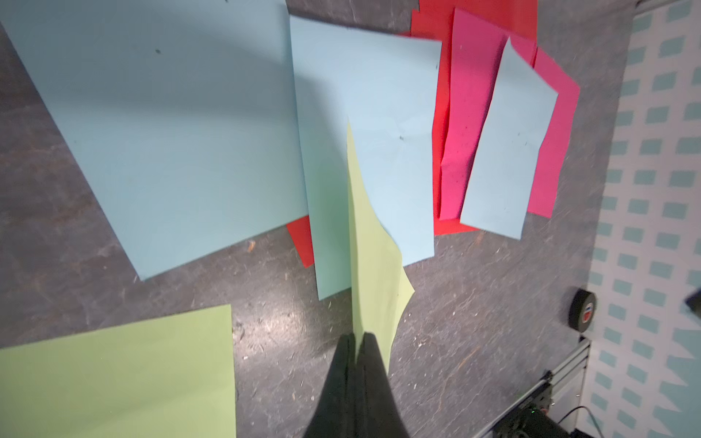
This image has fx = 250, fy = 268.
### Is the point at (456, 268) or the point at (556, 260) the nearer one?
A. the point at (456, 268) B. the point at (556, 260)
A

### I want the one farther from the camera, the point at (364, 47) or the point at (479, 309).
A. the point at (364, 47) B. the point at (479, 309)
B

### Looking at this photo, what's the depth of the point at (204, 403)?
A. 191mm B. 368mm C. 709mm
A

